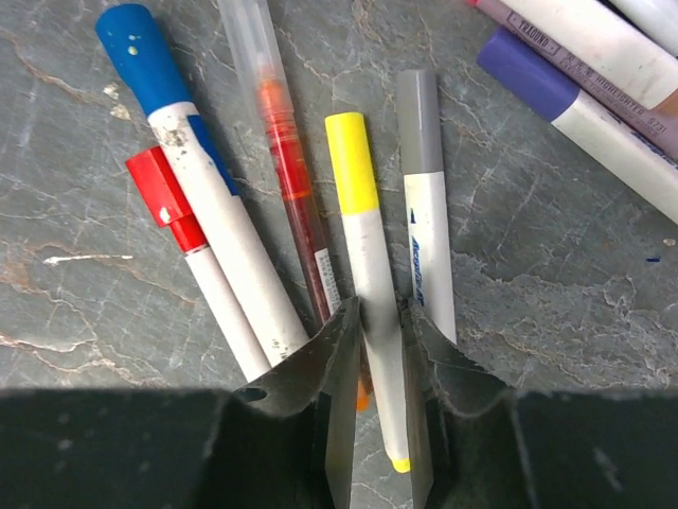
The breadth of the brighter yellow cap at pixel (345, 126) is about one centimetre.
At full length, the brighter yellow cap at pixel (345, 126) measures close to three centimetres.
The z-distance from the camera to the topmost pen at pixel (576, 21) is twelve centimetres.
